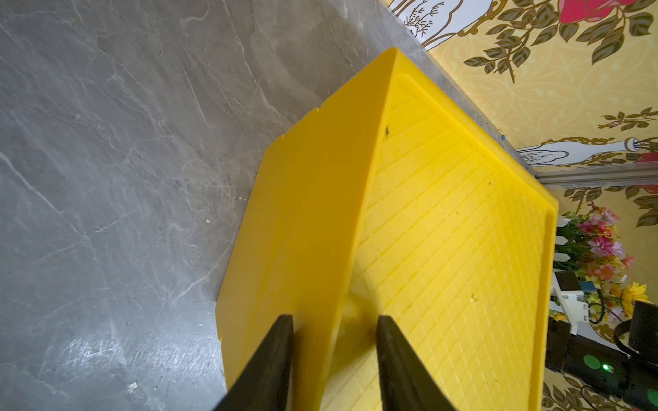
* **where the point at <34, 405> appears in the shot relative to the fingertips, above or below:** Below.
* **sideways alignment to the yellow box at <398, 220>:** Right 31 mm.
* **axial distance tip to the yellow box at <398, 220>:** 27 mm.
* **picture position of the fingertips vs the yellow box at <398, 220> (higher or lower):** Lower.
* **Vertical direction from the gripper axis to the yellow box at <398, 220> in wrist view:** Up.
